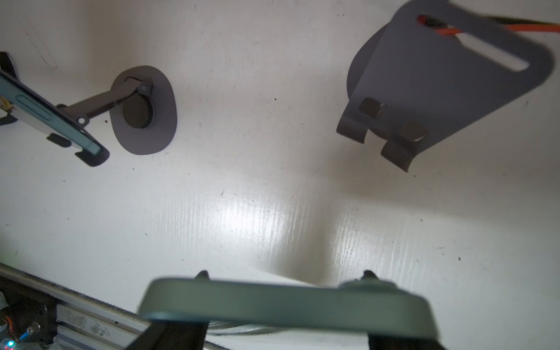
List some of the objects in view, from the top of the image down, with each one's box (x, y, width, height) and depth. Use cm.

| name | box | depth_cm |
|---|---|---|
| gray metal phone stand | [337, 0, 217, 171] | 9.8 |
| gray metal phone stand | [57, 66, 120, 89] | 19.2 |

